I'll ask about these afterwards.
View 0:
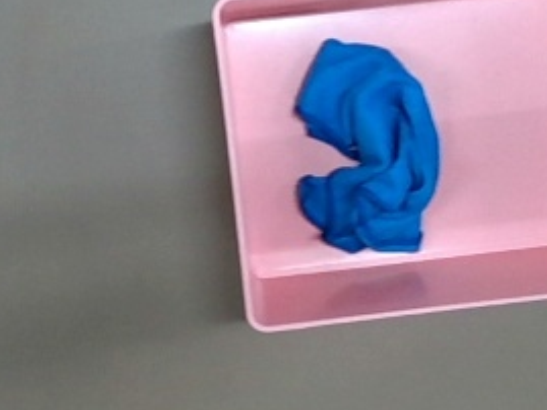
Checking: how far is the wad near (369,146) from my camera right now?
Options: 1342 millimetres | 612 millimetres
612 millimetres
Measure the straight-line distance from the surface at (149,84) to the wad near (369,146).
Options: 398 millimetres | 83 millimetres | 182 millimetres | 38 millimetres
182 millimetres
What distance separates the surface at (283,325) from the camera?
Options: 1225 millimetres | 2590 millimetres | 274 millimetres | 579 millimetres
579 millimetres
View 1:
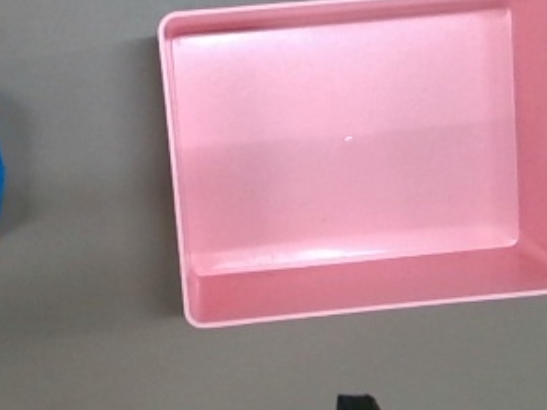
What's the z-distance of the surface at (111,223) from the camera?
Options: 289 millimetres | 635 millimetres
635 millimetres
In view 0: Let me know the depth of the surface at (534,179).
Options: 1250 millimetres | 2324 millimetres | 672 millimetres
672 millimetres
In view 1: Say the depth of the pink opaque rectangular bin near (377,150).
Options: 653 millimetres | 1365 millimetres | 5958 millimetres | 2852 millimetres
653 millimetres
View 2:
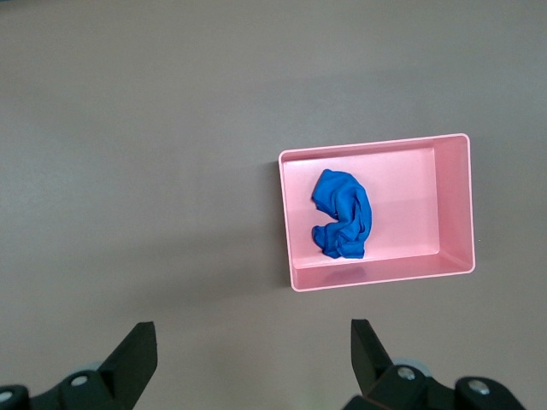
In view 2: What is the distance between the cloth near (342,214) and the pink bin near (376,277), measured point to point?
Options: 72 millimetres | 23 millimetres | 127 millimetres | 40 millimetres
127 millimetres
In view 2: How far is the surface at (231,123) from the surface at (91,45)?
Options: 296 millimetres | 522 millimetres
296 millimetres
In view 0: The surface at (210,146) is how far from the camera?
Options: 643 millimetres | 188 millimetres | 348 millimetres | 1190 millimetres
643 millimetres
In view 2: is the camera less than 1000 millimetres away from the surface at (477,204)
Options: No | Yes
Yes
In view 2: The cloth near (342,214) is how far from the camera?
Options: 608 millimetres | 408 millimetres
608 millimetres
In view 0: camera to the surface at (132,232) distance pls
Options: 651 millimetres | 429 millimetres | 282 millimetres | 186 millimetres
651 millimetres
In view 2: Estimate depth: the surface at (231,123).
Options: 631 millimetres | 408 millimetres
631 millimetres
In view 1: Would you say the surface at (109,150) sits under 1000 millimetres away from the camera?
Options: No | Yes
Yes
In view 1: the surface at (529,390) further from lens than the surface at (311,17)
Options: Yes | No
Yes
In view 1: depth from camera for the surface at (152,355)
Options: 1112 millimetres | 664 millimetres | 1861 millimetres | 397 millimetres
664 millimetres
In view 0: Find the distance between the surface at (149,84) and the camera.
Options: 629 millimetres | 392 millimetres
629 millimetres
